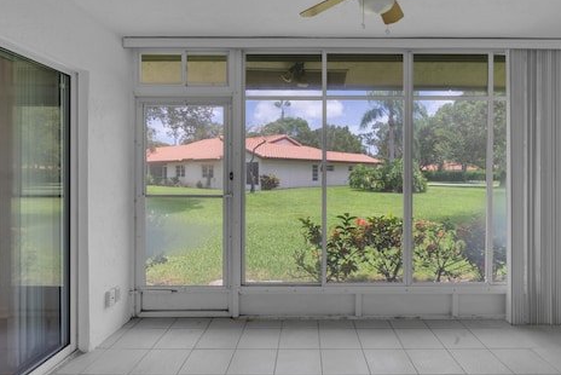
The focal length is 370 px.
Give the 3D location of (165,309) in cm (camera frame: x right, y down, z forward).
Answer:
(-119, 126, 392)

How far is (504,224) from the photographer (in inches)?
140

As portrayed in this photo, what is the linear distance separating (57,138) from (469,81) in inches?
150

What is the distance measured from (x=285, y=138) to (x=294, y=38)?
983mm

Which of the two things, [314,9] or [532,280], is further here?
[532,280]

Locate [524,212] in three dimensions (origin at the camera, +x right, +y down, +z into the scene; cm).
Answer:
(239, 24, 341)

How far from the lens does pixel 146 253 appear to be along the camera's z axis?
12.9ft

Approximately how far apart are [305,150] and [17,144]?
7.71 feet

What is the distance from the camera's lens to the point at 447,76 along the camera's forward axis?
3651 millimetres

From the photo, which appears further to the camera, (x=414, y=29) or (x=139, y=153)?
(x=139, y=153)

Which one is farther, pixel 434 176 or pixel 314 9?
pixel 434 176

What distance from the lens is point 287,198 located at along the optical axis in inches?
150

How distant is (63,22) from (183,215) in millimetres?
1950

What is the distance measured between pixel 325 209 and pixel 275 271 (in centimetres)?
83

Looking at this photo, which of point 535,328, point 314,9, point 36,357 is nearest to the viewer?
point 314,9

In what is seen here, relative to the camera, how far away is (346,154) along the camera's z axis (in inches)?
147

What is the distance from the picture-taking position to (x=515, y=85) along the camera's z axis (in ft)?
11.2

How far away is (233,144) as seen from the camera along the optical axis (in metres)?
3.79

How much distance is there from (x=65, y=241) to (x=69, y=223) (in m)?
0.15

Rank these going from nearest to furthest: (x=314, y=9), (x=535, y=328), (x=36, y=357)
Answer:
1. (x=314, y=9)
2. (x=36, y=357)
3. (x=535, y=328)

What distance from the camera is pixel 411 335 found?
10.8ft

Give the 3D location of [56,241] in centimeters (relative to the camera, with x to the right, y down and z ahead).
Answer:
(-172, 42, 298)

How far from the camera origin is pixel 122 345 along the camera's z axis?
330cm
